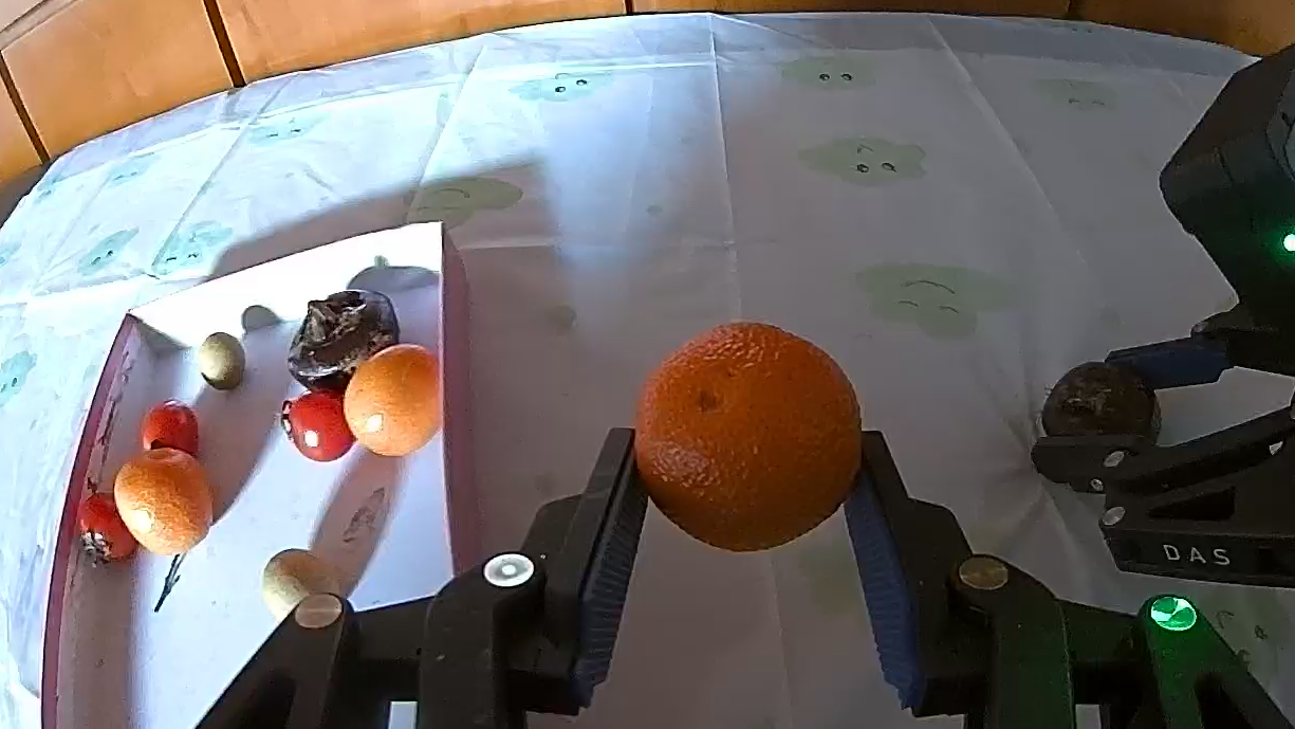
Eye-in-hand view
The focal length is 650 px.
Operator: At a constant speed, which of the dark wrinkled fruit @ (345, 328) or the orange @ (750, 418) would the camera reach sooner if heading straight for it?
Robot: The orange.
Operator: Is the dark wrinkled fruit @ (345, 328) neither right of the centre nor in the exact middle of the photo?
Robot: Yes.
Operator: Would it be wrong to say the dark wrinkled fruit @ (345, 328) is in the left half of the picture?
Robot: No.
